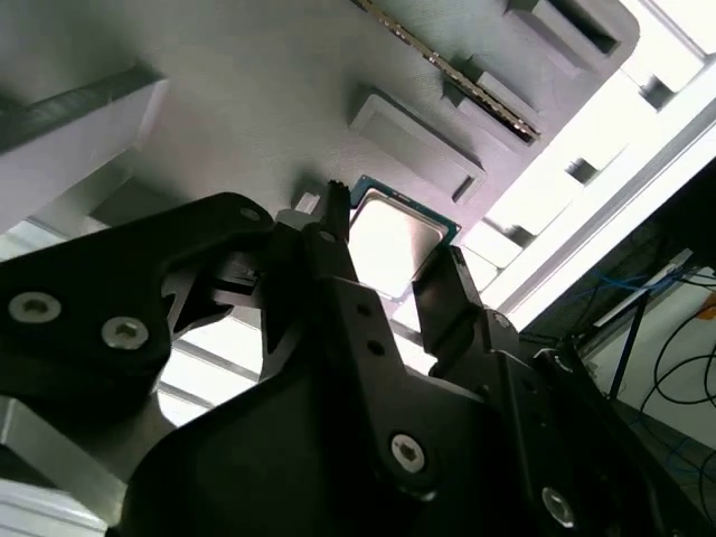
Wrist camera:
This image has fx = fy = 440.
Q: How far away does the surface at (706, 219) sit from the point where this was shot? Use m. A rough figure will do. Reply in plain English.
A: The estimated depth of the surface at (706, 219) from the camera is 0.89 metres.
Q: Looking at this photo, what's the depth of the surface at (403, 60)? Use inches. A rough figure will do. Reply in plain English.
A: The distance from the camera to the surface at (403, 60) is 7 inches.
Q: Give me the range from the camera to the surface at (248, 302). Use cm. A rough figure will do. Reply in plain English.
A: Looking through the camera, the surface at (248, 302) is about 11 centimetres away.
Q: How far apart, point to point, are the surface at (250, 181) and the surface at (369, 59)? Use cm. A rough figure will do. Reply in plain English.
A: The real-world distance between the surface at (250, 181) and the surface at (369, 59) is approximately 7 centimetres.
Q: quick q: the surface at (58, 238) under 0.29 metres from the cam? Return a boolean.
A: true
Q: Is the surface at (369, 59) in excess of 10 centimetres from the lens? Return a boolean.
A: true
